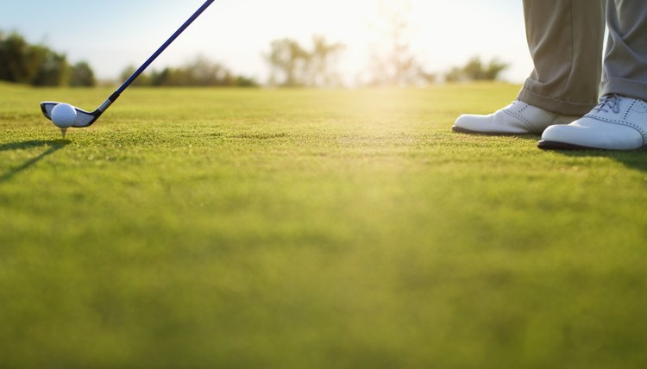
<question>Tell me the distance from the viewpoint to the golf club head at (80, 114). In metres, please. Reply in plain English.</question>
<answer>From the lens, the golf club head at (80, 114) is about 1.39 m away.</answer>
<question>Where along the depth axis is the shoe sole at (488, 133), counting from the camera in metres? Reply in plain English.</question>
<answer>Relative to the camera, the shoe sole at (488, 133) sits at a depth of 1.48 m.</answer>
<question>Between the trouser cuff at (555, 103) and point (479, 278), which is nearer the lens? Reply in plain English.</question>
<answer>For point (479, 278) versus the trouser cuff at (555, 103), closer to the camera is point (479, 278).</answer>
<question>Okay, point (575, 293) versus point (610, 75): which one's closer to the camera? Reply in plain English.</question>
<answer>Of point (575, 293) and point (610, 75), the lower depth value goes to point (575, 293).</answer>
